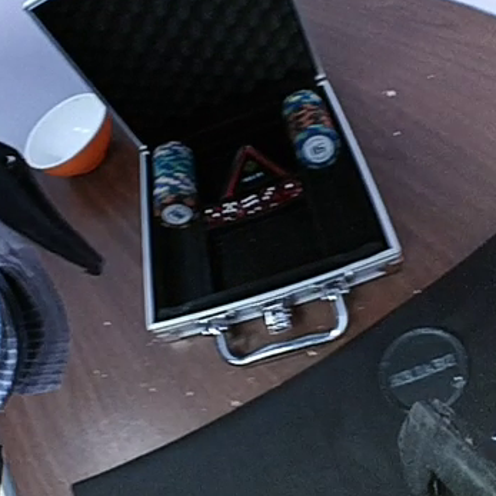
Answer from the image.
> After going 50 centimeters forward, am I still short of the silver case near (x=332, y=285)? Return a boolean.
False
> Is the silver case near (x=332, y=285) left or right of the gripper, and by how much? (in cm)
Right by 10.0 centimeters
